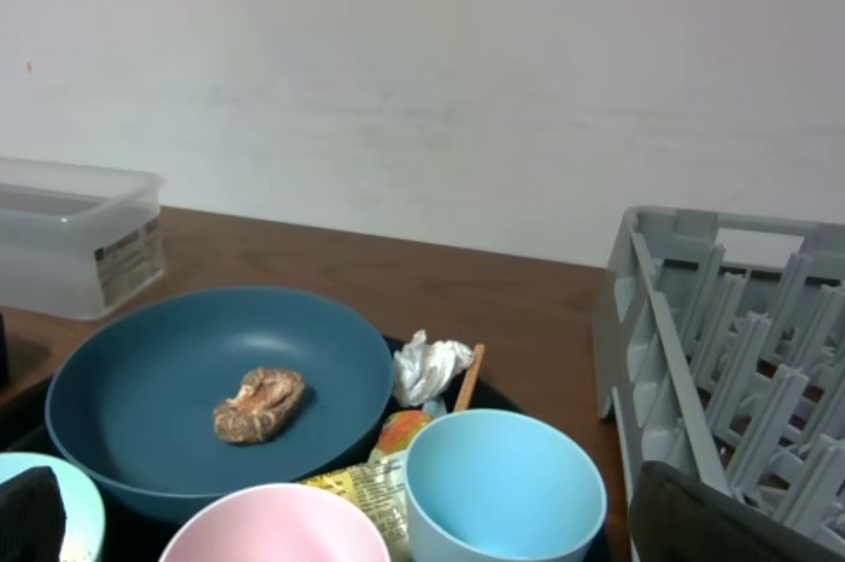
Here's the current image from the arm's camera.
(1) Operator question: how far should I jog the arm left/right and up/down to center on the pink cup? Tell me briefly.
Solution: That's 2.7 centimetres to the left and 10.5 centimetres down.
(2) How far off are the gripper fingertips from the bowl seen at (142, 381)? Tell me briefly.
Solution: Approximately 31.9 centimetres.
(3) How far forward must the end effector still travel before its fingertips come level with the pink cup? Tell me briefly.
Solution: Still 8.3 centimetres.
